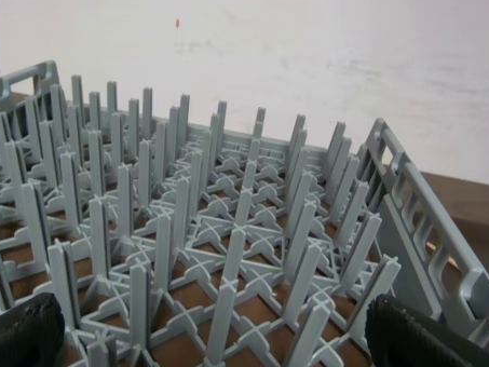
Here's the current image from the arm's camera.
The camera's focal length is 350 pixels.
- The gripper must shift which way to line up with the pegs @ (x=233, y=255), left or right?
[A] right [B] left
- A
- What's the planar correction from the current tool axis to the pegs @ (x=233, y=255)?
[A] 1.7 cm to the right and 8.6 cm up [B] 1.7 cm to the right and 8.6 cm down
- B
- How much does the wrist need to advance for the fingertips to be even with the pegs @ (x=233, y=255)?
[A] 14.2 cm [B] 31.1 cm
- A
